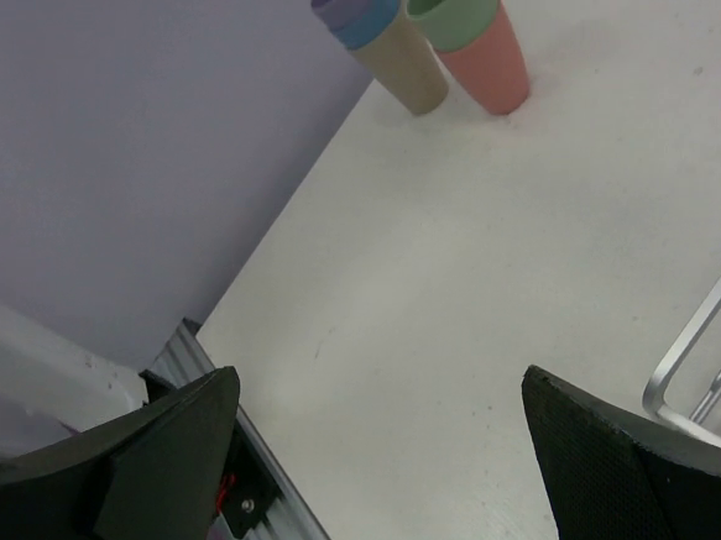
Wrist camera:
Hit the salmon-pink cup at column 489, row 68 sideways toward the farthest side edge of the frame. Which way is that, right or left?
A) right B) left
B
Is the salmon-pink cup at column 489, row 68's pixel x-coordinate greater than half the image width?
A) yes B) no
A
